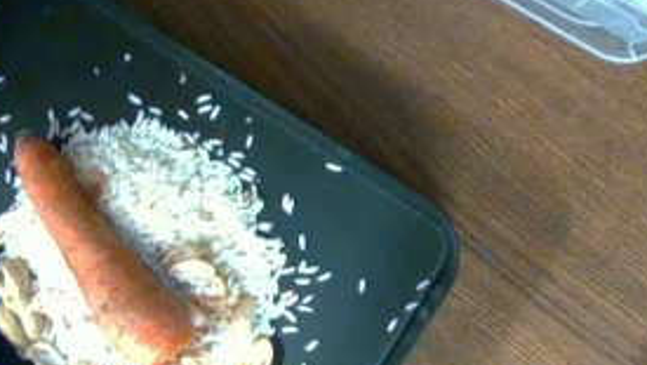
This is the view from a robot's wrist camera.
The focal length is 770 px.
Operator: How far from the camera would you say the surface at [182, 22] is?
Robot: About 14.7 inches.
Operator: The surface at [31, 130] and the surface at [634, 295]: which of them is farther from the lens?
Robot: The surface at [31, 130].
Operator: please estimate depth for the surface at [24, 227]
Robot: About 15.0 inches.
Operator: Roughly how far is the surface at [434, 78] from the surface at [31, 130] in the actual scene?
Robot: About 7.6 inches.
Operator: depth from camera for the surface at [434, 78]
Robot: About 13.3 inches.
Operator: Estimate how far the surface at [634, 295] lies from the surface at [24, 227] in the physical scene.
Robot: About 11.0 inches.
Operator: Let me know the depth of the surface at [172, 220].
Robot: About 14.1 inches.
